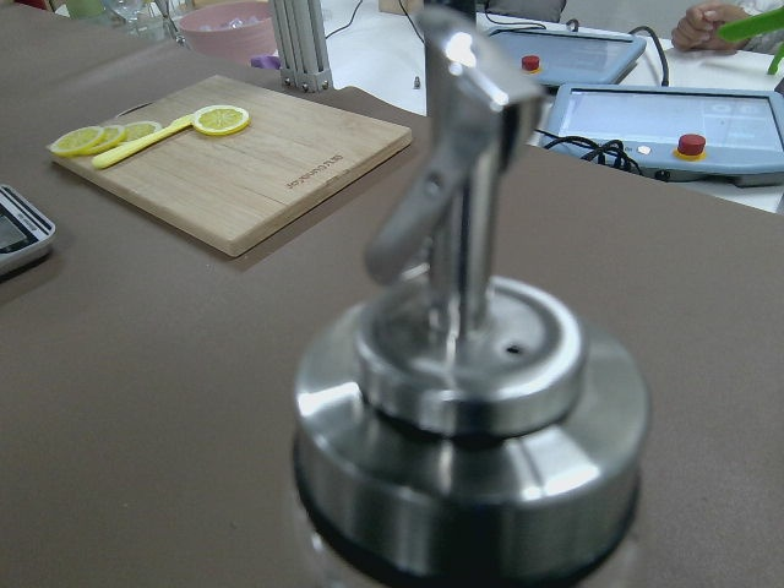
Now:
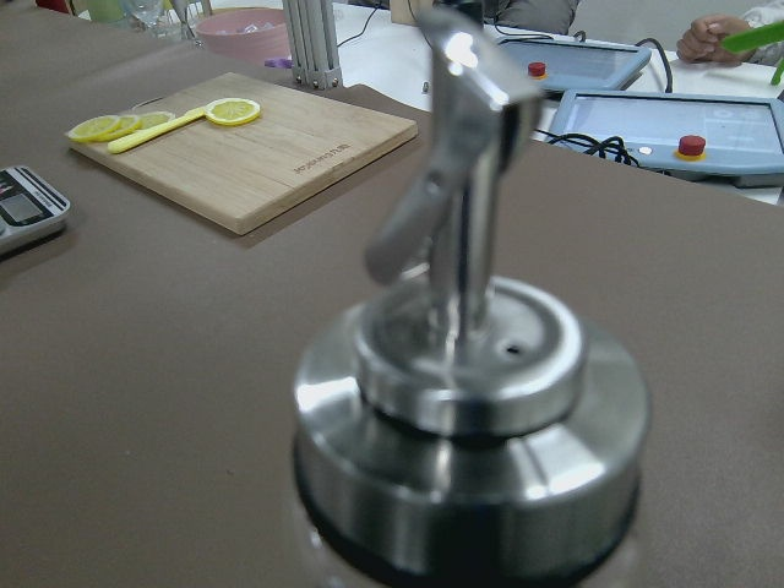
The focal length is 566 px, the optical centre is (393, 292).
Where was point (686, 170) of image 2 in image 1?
[686, 171]
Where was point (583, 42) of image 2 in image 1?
[577, 31]
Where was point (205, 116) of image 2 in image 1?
[192, 126]
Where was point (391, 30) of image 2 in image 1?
[379, 19]
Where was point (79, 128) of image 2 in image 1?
[61, 140]
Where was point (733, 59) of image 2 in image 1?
[728, 47]
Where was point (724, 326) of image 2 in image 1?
[736, 351]
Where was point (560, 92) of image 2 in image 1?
[555, 87]
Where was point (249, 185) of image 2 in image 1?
[240, 203]
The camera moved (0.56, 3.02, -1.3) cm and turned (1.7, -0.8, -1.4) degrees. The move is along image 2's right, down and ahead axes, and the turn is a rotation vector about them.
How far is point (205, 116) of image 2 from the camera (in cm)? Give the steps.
Match in image 1: (192, 126)
Lens distortion: small
Without the rotation = (192, 126) rotated by (-1.7, 0.8, 1.4) degrees = (206, 140)
Disparity in y = 140 - 116 = 24 px
Pixels from centre = 140 - 292 = -152 px
Depth = (focal length * move down - pixels from centre * move ahead) / disparity = (566 * 3.02 - (-152) * (-1.3)) / 24 = (1709.32 - 197.6) / 24 = 1511.72 / 24 = 63.0 cm
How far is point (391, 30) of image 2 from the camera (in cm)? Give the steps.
Match in image 1: (379, 19)
Lens distortion: small
Without the rotation = (379, 19) rotated by (-1.7, 0.8, 1.4) degrees = (393, 39)
Disparity in y = 39 - 30 = 9 px, too small to triangulate
Estimated depth ~ 133.8 cm
